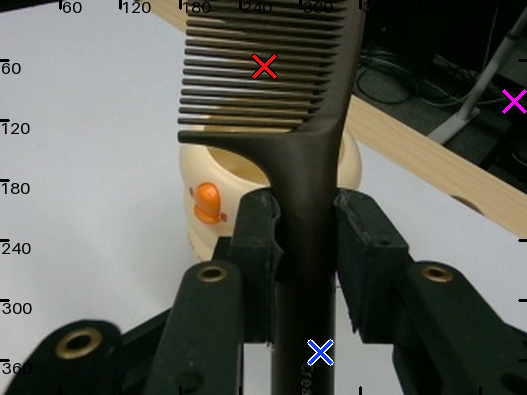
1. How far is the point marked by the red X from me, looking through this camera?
Maybe 8.6 centimeters.
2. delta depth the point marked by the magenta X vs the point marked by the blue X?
147.3 centimeters, approximately.
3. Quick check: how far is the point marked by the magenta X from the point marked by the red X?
My estimate is 189.6 centimeters.
